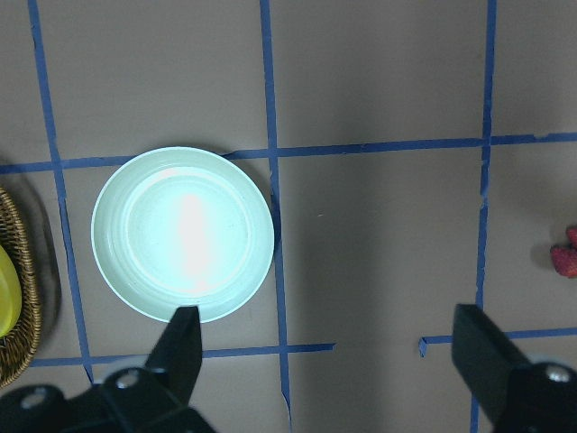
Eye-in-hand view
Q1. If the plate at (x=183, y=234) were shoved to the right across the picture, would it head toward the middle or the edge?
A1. The middle.

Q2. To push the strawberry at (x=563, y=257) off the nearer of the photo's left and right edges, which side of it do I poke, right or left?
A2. Left.

